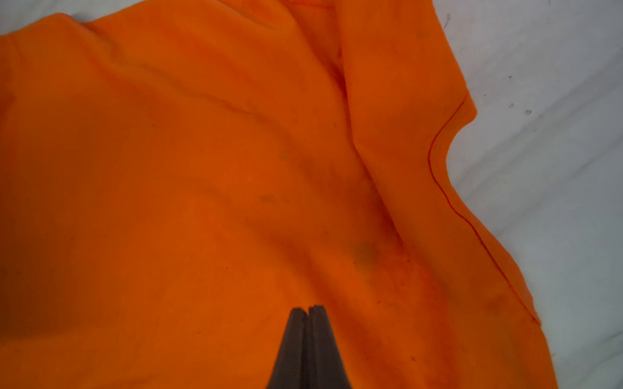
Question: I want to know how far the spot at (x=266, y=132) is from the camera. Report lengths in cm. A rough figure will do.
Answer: Estimated at 19 cm.

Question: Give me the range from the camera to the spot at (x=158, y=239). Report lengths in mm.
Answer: Around 197 mm.

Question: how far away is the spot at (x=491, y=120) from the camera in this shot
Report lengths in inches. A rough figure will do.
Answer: About 7 in from the camera.

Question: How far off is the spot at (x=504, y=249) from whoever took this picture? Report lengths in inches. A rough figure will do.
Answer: About 6 in.

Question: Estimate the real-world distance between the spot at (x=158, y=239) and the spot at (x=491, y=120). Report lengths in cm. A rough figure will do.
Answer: That's roughly 28 cm.

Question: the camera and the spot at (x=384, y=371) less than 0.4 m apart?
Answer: yep

